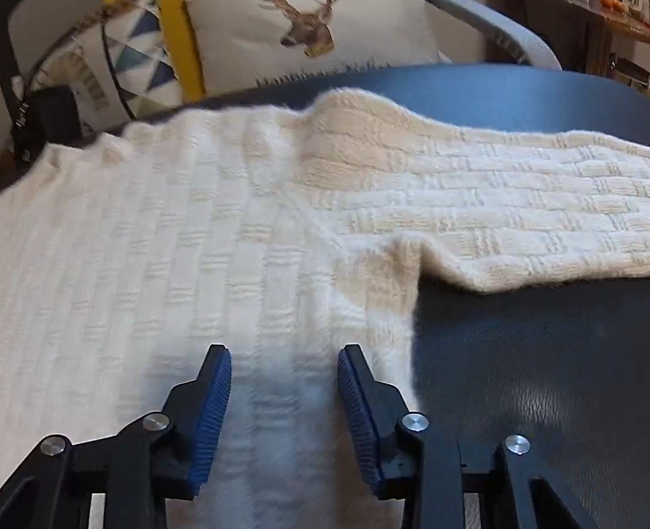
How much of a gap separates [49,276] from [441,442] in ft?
0.79

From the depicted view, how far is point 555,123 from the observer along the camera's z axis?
0.23m

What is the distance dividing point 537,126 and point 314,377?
25.1 cm

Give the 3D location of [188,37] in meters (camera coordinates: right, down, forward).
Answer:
(-0.288, -0.514, 0.634)

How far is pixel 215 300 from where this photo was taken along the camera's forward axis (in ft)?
0.51

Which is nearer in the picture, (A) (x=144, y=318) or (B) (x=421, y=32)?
(A) (x=144, y=318)

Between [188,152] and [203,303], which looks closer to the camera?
[203,303]

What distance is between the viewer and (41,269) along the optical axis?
18.9cm

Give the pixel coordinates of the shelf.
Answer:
(591, 6)

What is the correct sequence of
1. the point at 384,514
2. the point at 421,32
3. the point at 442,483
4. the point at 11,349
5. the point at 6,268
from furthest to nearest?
the point at 421,32, the point at 6,268, the point at 11,349, the point at 384,514, the point at 442,483

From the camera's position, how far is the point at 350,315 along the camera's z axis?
142 mm

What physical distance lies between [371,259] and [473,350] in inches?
2.38

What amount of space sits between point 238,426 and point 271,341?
1.46 inches

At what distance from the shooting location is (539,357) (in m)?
0.13

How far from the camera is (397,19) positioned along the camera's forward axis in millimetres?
568

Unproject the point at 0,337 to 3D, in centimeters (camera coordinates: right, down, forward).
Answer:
(-21.1, 4.9, 15.7)

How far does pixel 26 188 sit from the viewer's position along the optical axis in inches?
9.92

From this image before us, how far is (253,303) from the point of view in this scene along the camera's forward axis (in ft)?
0.50
